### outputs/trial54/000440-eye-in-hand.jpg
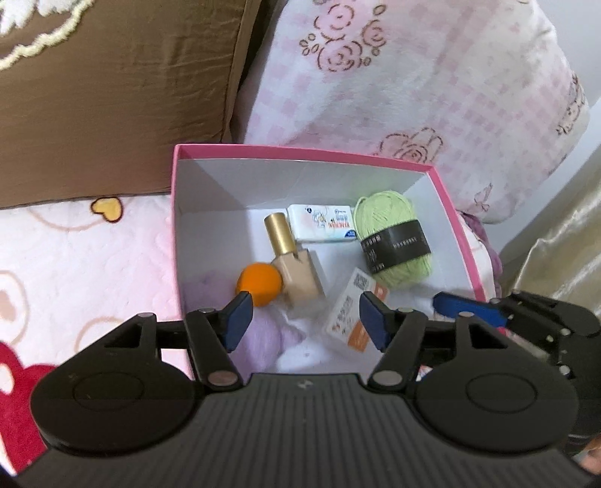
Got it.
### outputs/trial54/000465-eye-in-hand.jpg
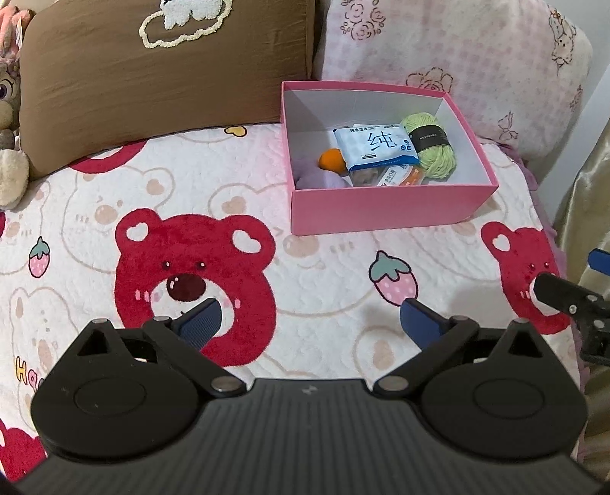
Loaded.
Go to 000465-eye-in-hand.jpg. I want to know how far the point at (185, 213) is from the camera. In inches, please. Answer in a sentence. The point at (185, 213) lies at roughly 15.3 inches from the camera.
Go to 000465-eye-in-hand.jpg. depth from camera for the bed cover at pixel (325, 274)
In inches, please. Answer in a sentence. The bed cover at pixel (325, 274) lies at roughly 14.5 inches from the camera.
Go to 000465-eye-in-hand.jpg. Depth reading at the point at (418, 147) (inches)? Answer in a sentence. The distance from the camera to the point at (418, 147) is 16.2 inches.
